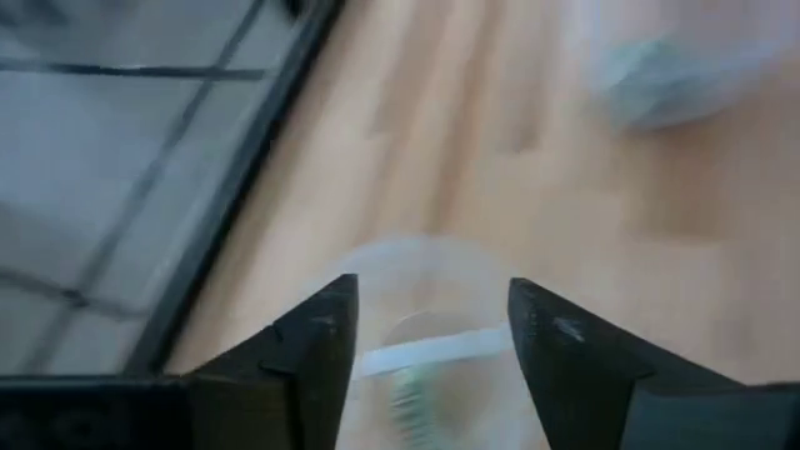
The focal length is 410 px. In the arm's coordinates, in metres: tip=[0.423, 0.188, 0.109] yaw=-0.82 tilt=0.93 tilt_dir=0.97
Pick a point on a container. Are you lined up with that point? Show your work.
Container: at (681, 51)
Where the gripper would land if lowered vertically: (486, 379)
Error right in the picture ≈ 0.121 m
Error up in the picture ≈ 0.144 m
Picture right, in the arm's axes = (cos(yaw), sin(yaw)) = (cos(-0.82), sin(-0.82)) = (0.682, -0.731)
Picture up, in the arm's axes = (-sin(yaw), cos(yaw)) = (0.731, 0.682)
Move = error right × picture right + error up × picture up = 0.121 × (0.682, -0.731) + 0.144 × (0.731, 0.682) = (0.188, 0.010) m
New position = tip + move = (0.423, 0.188) + (0.188, 0.010) = (0.611, 0.198) m
Length of the move = √(0.188² + 0.010²) = 0.188 m
Lined up (within 0.02 m)? 0.188 ≥ 0.02, so no
